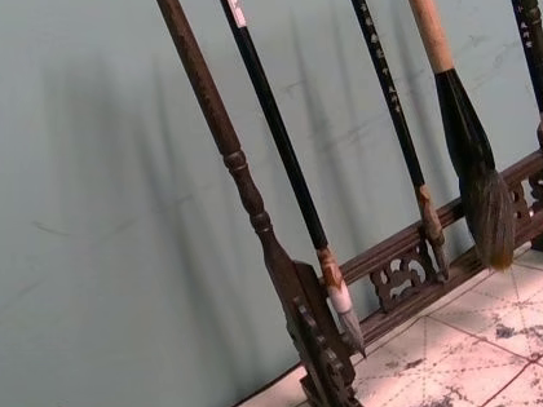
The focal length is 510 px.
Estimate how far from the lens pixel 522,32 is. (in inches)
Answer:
around 18.1 in
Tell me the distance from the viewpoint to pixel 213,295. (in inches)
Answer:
around 21.5 in
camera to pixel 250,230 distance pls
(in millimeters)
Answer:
around 550 mm
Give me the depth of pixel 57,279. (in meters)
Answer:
around 0.473 m
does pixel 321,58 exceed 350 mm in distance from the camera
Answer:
yes
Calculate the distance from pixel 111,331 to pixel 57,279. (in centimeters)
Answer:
around 7.7 cm
